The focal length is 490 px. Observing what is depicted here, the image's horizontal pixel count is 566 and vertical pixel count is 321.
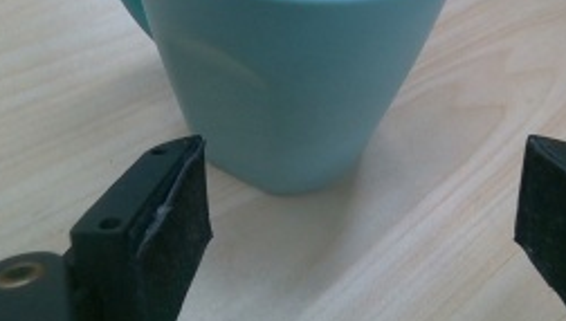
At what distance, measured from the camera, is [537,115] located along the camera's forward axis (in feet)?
0.695

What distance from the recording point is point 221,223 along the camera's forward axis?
0.578ft

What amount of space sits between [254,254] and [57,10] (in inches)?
5.76

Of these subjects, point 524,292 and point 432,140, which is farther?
point 432,140

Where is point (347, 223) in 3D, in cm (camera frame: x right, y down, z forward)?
(2.4, 2.3, 17.9)

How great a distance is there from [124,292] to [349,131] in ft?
0.297

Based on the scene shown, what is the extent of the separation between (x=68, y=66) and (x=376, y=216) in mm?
140

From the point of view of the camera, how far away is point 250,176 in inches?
6.85

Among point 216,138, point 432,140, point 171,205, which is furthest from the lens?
point 432,140

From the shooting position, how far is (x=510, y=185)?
192mm

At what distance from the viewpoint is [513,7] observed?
0.813 feet

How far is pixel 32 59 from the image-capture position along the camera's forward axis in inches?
8.21

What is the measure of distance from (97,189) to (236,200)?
0.163 ft

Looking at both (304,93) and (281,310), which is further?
(281,310)

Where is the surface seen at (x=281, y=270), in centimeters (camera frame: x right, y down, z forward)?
(0.0, 3.8, 16.9)

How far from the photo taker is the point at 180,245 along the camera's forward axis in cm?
8.8

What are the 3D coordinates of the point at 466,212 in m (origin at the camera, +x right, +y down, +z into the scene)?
(0.071, 0.020, 0.185)

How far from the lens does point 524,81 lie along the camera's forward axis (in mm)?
222

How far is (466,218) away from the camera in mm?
183

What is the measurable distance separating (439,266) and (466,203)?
3.0 centimetres

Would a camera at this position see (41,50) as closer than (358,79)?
No

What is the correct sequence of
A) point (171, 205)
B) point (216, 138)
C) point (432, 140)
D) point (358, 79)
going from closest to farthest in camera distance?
point (171, 205), point (358, 79), point (216, 138), point (432, 140)

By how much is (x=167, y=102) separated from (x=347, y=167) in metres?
0.078
